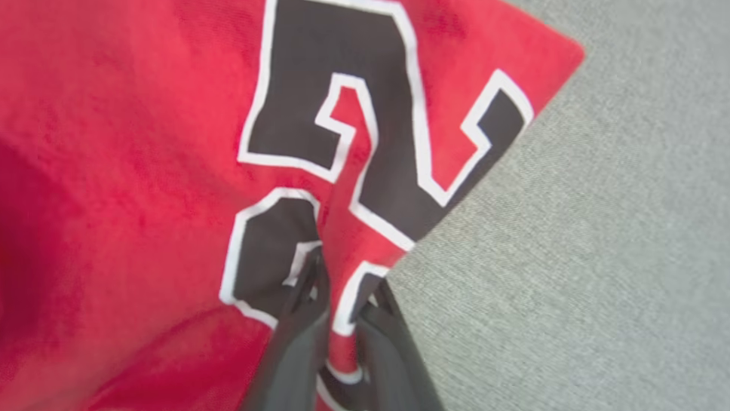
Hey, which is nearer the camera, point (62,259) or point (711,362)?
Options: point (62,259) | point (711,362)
point (62,259)
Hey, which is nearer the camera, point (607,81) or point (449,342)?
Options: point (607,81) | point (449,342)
point (449,342)
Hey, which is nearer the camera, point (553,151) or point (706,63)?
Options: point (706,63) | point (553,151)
point (553,151)
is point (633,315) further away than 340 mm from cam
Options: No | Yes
No
